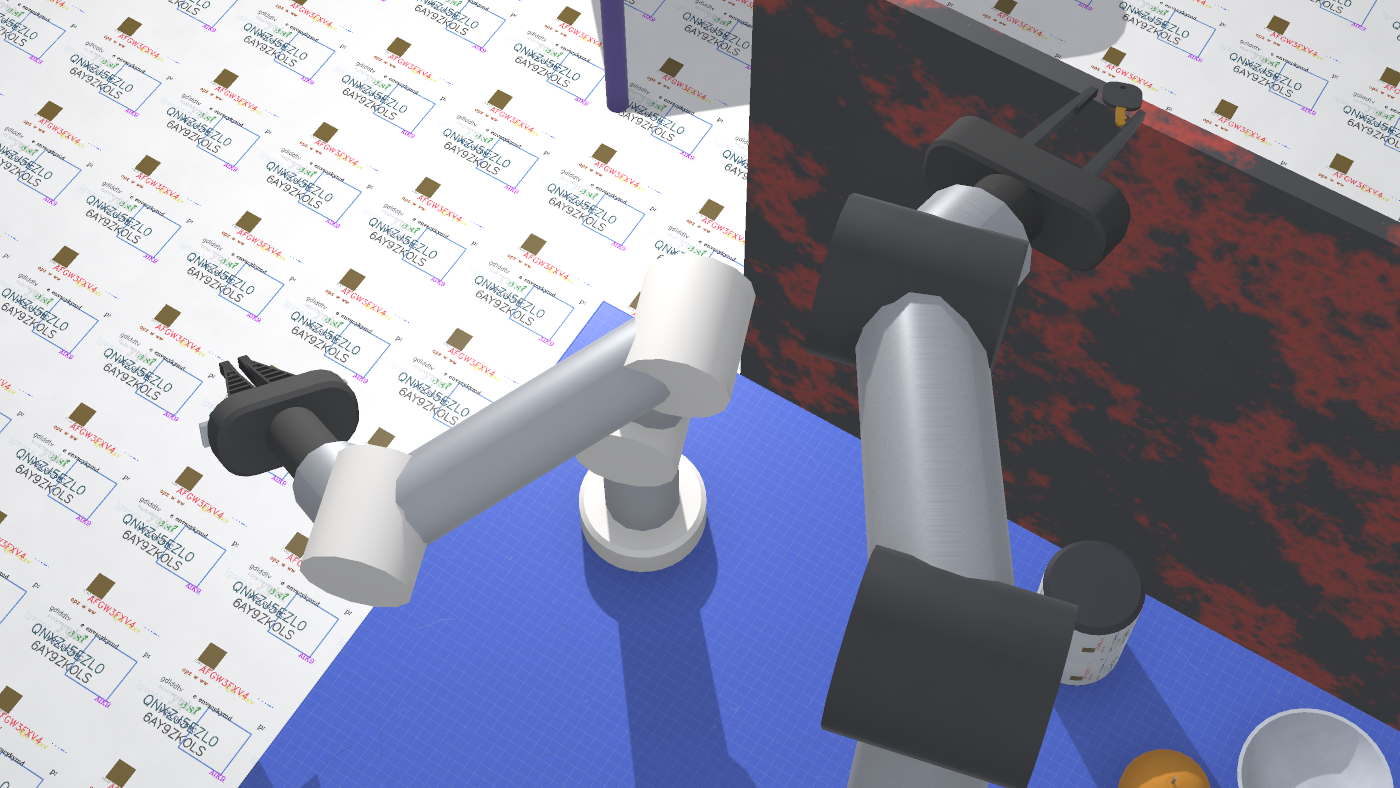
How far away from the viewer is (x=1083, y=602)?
152.5cm

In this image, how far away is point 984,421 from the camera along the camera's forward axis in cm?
118.5

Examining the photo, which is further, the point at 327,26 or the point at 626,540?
the point at 327,26

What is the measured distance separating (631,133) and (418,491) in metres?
1.336

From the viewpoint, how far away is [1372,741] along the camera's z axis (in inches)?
61.48

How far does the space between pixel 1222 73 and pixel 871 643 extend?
1.806 meters

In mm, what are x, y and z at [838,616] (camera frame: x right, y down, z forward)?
(107, 172, 1638)

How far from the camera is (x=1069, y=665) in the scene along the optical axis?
1.575m

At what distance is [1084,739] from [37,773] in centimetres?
120.2

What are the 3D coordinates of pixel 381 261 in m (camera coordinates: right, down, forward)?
(-0.384, -0.160, 2.561)

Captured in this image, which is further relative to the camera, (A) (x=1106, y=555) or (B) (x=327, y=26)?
(B) (x=327, y=26)

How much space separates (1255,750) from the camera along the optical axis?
1.570m

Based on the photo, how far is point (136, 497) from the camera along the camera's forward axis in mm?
2411

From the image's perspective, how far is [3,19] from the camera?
107.72 inches

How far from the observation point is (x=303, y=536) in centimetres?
238.8

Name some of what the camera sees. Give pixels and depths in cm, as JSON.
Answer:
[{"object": "key", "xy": [1122, 99], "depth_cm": 143.2}]

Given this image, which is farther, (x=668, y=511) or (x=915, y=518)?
(x=668, y=511)

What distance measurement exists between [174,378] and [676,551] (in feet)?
3.430
